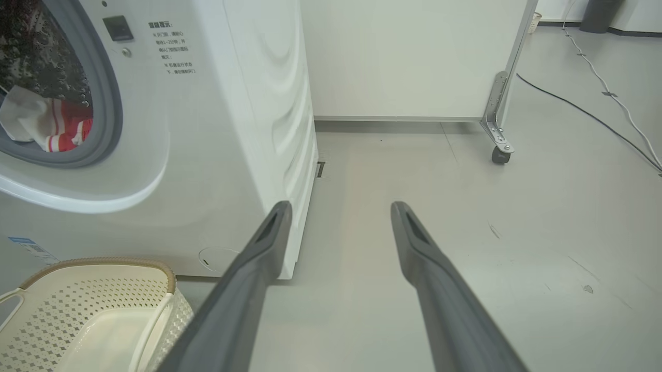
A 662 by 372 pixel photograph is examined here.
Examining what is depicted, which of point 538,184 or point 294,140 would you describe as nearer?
point 294,140

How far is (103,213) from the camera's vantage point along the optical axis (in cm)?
40.7

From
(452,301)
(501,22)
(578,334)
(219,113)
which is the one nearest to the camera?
(452,301)

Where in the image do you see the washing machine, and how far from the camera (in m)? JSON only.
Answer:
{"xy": [232, 128], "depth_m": 0.285}

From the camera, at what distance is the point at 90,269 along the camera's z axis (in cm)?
45.0

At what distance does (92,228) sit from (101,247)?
0.060 m

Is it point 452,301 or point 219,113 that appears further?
point 219,113

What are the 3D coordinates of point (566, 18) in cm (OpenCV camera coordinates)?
(350.1, -270.4, 343.2)

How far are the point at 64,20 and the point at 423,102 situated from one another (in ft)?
2.738

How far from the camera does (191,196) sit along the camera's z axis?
1.187 feet

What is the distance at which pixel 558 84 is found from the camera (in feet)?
4.392

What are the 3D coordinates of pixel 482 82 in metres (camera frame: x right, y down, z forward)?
(0.477, -0.371, 0.758)

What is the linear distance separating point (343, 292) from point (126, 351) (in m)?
0.418

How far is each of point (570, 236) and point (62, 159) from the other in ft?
3.181

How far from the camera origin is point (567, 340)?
0.401 metres

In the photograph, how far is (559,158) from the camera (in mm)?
765

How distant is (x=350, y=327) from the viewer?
0.463 meters

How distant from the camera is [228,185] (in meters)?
0.343
